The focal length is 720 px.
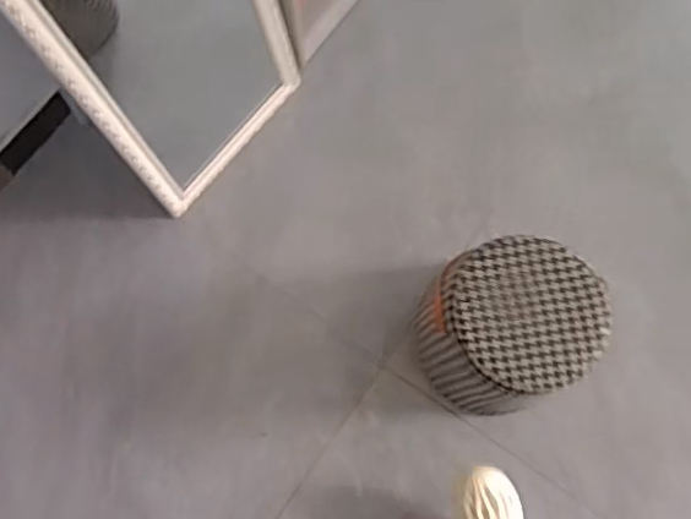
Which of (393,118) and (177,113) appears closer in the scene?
(393,118)

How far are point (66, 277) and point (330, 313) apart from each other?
19.83 inches

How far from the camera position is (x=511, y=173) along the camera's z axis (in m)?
1.387

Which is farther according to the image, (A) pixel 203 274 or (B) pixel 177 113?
(B) pixel 177 113

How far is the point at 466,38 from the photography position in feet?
5.041

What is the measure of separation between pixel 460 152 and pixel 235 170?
433 mm

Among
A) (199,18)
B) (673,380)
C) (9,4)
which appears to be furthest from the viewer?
(199,18)

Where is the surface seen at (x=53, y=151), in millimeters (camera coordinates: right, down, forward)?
(-570, -212, 1408)

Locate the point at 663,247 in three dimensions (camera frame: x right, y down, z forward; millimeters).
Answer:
(590, -22, 1338)

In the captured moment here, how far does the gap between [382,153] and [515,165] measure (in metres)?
0.259

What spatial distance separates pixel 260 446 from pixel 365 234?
425 millimetres

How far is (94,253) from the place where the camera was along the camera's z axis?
1.369 metres

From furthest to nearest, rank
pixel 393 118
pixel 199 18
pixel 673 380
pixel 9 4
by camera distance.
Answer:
pixel 199 18
pixel 393 118
pixel 673 380
pixel 9 4

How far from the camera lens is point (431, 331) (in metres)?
1.298

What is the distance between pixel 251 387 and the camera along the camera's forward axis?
51.12 inches

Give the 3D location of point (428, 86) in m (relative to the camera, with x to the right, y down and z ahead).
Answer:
(0.169, -0.355, 1.477)

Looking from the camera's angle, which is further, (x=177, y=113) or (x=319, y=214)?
(x=177, y=113)

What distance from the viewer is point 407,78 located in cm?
147.4

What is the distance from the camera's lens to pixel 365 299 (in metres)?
1.317

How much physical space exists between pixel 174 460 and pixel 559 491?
0.675 meters

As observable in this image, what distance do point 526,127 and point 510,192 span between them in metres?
0.174

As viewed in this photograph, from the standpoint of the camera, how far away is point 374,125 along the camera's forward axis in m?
1.409

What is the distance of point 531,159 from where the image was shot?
1.414 metres
